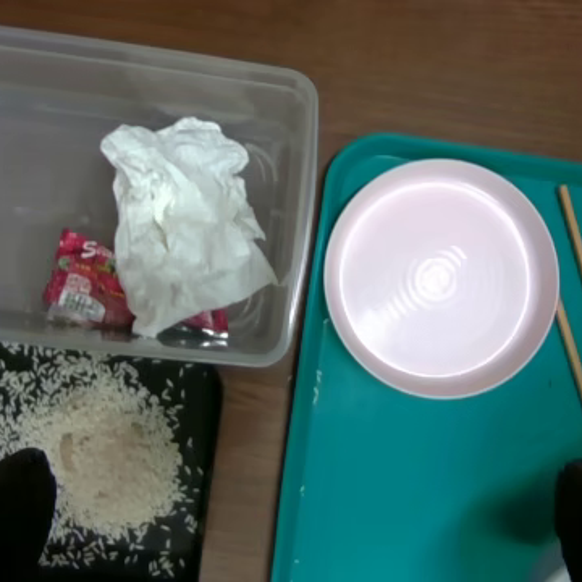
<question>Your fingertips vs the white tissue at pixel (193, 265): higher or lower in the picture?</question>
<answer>lower</answer>
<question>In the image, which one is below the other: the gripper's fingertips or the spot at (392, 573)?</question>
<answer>the spot at (392, 573)</answer>
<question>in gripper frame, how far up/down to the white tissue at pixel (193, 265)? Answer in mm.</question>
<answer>down by 76</answer>
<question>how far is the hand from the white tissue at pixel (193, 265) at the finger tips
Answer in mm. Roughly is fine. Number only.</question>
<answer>296</answer>
